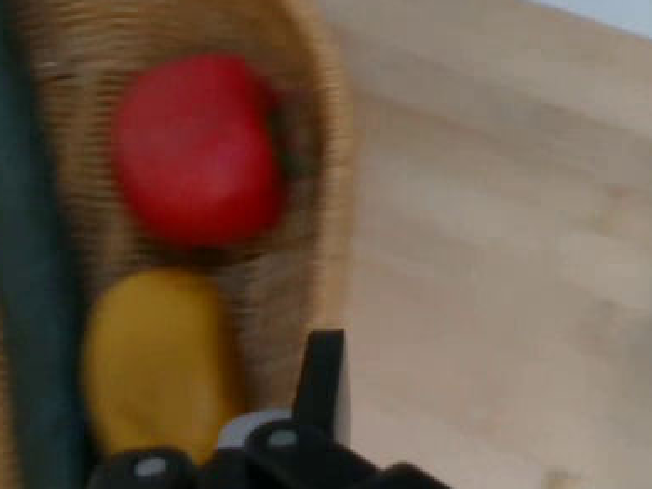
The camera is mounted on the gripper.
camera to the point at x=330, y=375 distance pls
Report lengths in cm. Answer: 15.4 cm
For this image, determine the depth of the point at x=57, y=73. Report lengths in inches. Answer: 18.3 in
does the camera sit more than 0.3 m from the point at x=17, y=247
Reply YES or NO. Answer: YES
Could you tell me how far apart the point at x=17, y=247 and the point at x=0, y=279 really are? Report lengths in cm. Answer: 1.3 cm
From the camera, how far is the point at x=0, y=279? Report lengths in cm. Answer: 38.2 cm
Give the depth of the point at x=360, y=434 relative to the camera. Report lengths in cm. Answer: 39.1 cm
